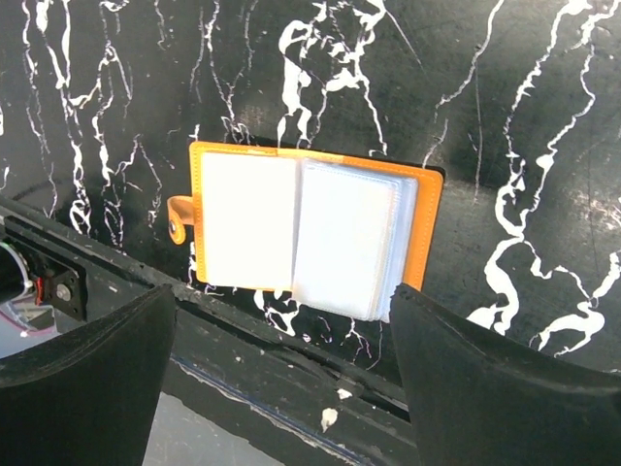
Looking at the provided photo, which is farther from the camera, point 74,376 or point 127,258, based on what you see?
point 127,258

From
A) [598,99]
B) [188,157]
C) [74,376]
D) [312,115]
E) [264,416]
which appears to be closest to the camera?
[74,376]

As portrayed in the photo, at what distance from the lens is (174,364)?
1.320ft

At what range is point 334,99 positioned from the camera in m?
0.24

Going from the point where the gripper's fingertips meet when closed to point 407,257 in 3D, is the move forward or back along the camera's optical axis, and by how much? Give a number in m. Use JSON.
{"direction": "forward", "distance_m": 0.103}

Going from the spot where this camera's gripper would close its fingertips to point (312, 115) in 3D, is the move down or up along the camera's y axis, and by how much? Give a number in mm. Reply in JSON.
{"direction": "up", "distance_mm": 91}

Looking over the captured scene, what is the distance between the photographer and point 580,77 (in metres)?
0.19

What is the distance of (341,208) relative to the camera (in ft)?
0.82

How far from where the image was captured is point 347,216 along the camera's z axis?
0.824ft

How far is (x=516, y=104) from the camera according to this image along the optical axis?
0.21m

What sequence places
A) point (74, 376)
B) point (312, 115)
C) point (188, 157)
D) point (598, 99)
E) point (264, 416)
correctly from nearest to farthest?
point (74, 376), point (598, 99), point (312, 115), point (188, 157), point (264, 416)

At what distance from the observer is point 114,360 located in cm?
9.2

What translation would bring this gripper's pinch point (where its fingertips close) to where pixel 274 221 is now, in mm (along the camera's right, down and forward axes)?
(-14, -28, 126)

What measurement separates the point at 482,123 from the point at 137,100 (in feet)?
0.77

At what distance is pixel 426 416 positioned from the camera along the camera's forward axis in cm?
11.1

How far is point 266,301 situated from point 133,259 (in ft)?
0.46

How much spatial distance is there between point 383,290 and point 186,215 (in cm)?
13.8

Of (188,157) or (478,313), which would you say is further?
(188,157)

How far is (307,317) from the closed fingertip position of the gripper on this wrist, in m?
0.17

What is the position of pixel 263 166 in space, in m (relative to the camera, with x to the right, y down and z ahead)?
(-0.030, -0.041, 0.262)

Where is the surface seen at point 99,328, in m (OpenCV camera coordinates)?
(-0.050, 0.023, 0.096)

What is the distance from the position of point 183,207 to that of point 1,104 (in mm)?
239

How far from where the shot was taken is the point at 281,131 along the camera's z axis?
0.26 meters

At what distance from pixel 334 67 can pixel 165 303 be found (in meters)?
0.17

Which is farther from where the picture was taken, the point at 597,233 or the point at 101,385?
the point at 597,233

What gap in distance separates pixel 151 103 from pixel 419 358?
0.27 m

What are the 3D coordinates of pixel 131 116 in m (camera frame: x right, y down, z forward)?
(-0.136, -0.088, 0.311)
